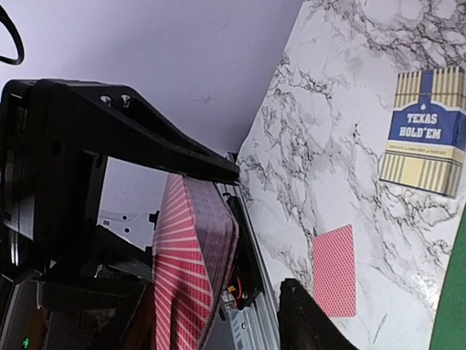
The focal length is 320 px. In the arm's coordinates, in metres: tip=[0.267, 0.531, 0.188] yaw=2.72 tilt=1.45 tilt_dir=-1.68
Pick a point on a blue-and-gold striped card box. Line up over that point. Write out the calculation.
Blue-and-gold striped card box: pixel (432, 112)
Spot straight below the gripper: (218, 296)
Gap right in the image ≈ 0.041 m
Gap up in the image ≈ 0.114 m
Image right, in the arm's axes = (cos(yaw), sin(yaw)) = (cos(2.72), sin(2.72)) = (-0.912, 0.409)
Image up, in the arm's axes = (-sin(yaw), cos(yaw)) = (-0.409, -0.912)
Move = gap right · image right + gap up · image up = 0.041 · (-0.912, 0.409) + 0.114 · (-0.409, -0.912) = (-0.084, -0.087) m
Goal = tip + move = (0.267, 0.531) + (-0.084, -0.087) = (0.183, 0.444) m
Length of the move = √((-0.084)² + (-0.087)²) = 0.121 m
Lined up to begin with (within 0.02 m)? 0.121 ≥ 0.02, so no
